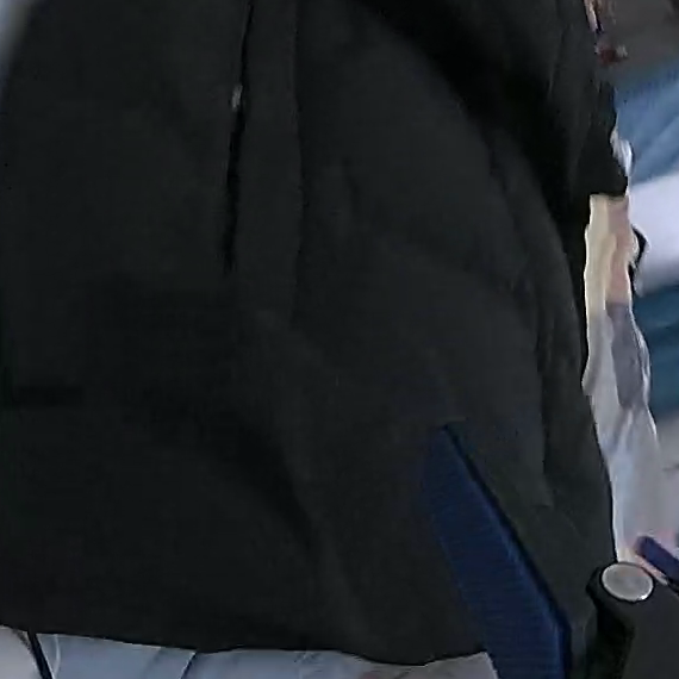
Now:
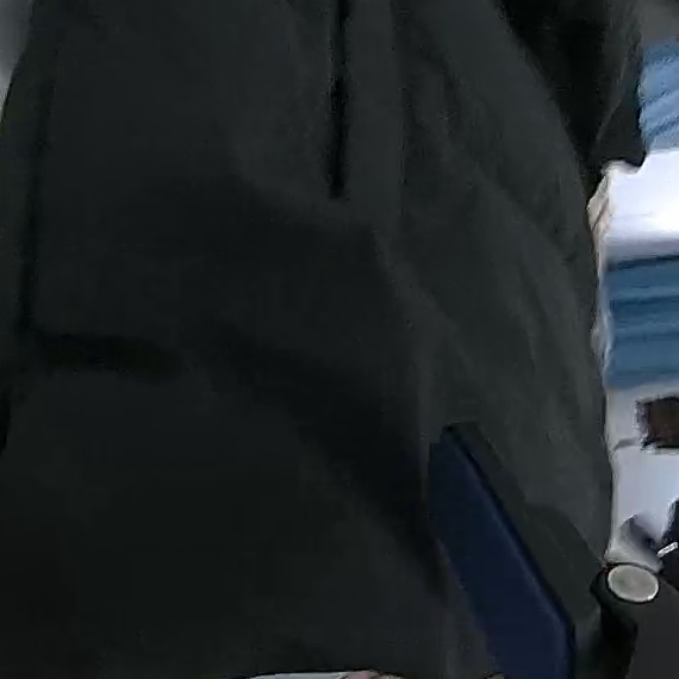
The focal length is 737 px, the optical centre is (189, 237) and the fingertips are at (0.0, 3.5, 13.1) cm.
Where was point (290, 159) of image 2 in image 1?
[179, 255]
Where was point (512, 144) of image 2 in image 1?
[425, 205]
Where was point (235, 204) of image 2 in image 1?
[130, 293]
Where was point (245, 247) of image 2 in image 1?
[138, 323]
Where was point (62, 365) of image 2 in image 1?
[21, 407]
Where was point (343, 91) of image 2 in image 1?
[237, 191]
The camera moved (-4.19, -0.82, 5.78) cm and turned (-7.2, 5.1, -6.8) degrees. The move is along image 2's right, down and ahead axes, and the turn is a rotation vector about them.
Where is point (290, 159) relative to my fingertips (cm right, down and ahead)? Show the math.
In image 1: (179, 255)
Lens distortion: small
Without the rotation = (179, 255) rotated by (7.2, -5.1, 6.8) degrees = (116, 157)
Parallax in x = 116 - 290 = -174 px
Pixels from centre = 116 - 189 = -73 px
Depth = (focal length * move right - pixels from centre * move ahead) / parallax = (737 * (-4.19) - (-73) * 5.78) / (-174) = (-3088.03 - (-421.94)) / (-174) = -2666.09 / (-174) = 15.3 cm
Right of the camera = (x - centre x) * depth / focal length = (290 - 189) * 15.3 / 737 = 2.1 cm
Down from the camera = (y - centre y) * depth / focal length = (159 - 237) * 15.3 / 737 = -1.6 cm
Offset = (right, down, depth) - fingertips = (2.1, -1.6, 15.3) - (0.0, 3.5, 13.1) = (2.1, -5.1, 2.2) cm
Would closing now pinch that exact spot? no
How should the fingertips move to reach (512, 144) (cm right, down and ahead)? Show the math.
In image 1: (425, 205)
Lens distortion: too large to triangulate
Estimated depth ≈ 25.7 cm
Right of the camera ≈ 12.2 cm
Down from the camera ≈ -3.5 cm
Offset = (right, down, depth) - fingertips = (12.2, -3.5, 25.7) - (0.0, 3.5, 13.1) = (12.2, -7.0, 12.6) cm
Would closing now pinch that exact spot? no
